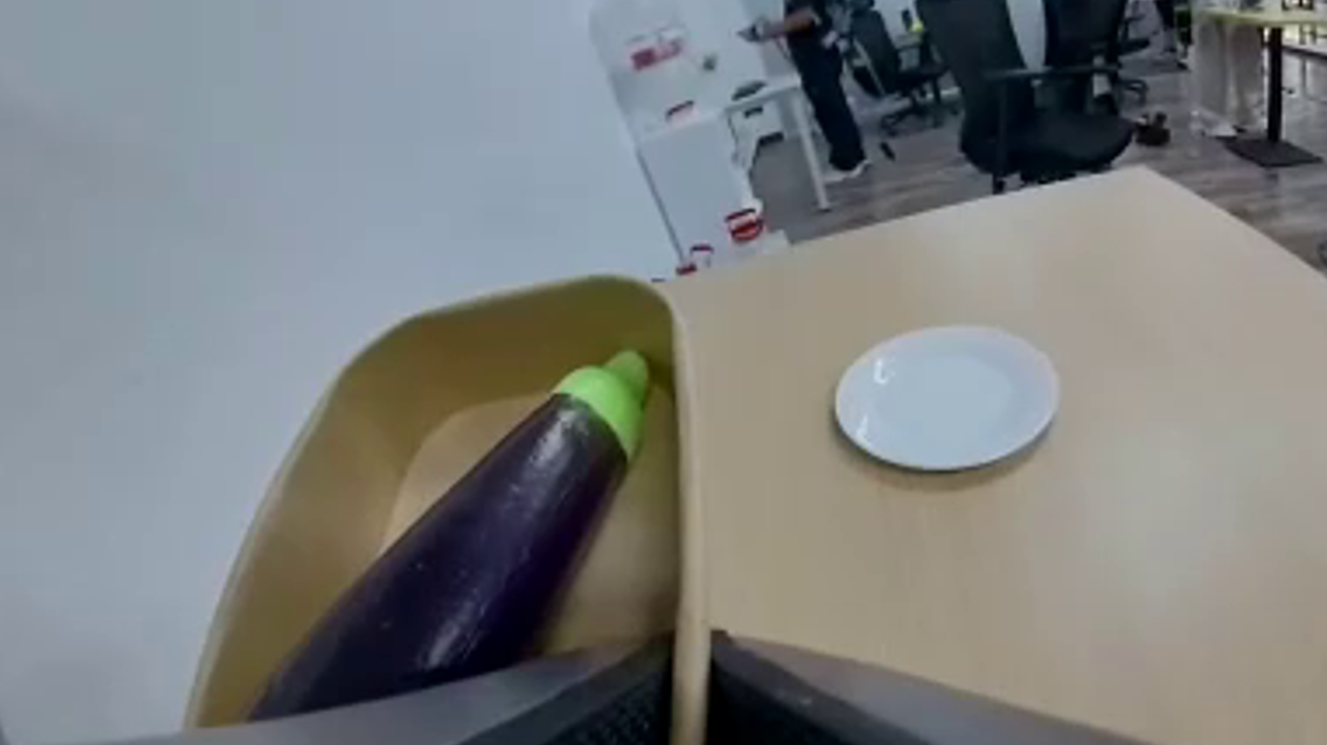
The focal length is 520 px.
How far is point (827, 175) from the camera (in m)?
3.242
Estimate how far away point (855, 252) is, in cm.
59.4
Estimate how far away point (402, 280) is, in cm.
69.6
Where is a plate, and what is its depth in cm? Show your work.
Pixel: (942, 398)
Endpoints: (834, 398), (1060, 398)
Span in pixels = 1060 - 834 = 226 px
Real span: about 15.2 cm
Distance from the camera = focal length * real span / span in pixels = 520 * 15.2 / 226 = 35.0 cm
